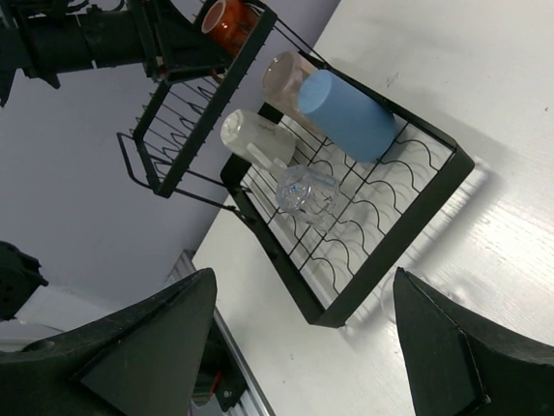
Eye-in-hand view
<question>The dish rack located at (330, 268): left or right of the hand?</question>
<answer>Right</answer>
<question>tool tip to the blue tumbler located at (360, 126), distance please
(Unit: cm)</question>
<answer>38.8 centimetres</answer>
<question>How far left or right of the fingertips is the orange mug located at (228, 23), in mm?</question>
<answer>Left 109 millimetres</answer>
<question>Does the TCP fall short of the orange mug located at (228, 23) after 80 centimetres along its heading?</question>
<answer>No</answer>
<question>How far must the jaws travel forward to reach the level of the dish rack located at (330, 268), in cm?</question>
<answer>24.0 centimetres</answer>
